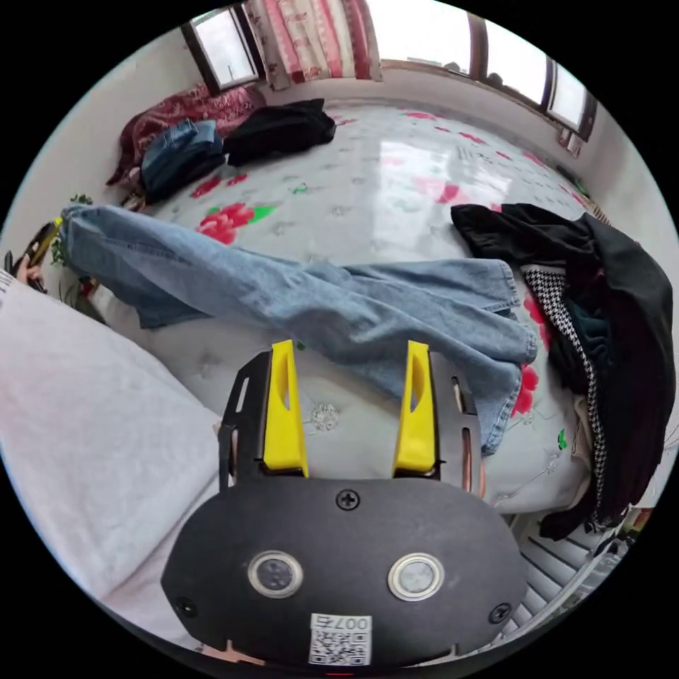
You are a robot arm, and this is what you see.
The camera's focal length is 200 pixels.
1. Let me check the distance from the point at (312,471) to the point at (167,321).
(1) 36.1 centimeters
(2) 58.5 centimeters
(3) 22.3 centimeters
1
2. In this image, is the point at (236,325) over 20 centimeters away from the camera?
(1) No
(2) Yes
2
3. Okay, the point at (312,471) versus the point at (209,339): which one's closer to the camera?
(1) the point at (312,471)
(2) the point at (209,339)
1
